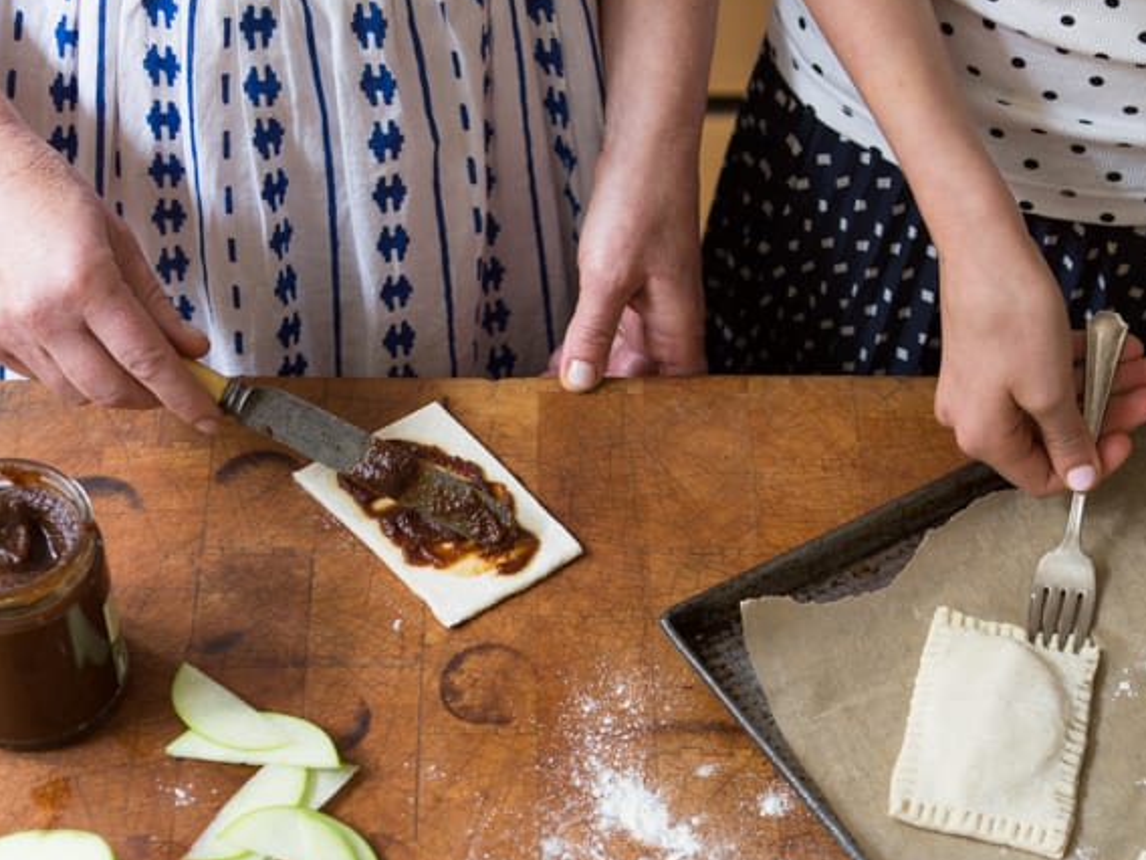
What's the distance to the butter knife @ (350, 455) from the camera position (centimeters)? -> 109.5 cm
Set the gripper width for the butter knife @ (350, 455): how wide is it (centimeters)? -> 1.8 cm
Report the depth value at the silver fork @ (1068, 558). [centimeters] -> 110.1 cm
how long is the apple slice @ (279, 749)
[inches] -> 2.6 in
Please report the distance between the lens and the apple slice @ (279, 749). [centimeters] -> 102.7 cm
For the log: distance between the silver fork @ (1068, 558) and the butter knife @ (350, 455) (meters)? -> 0.302 m
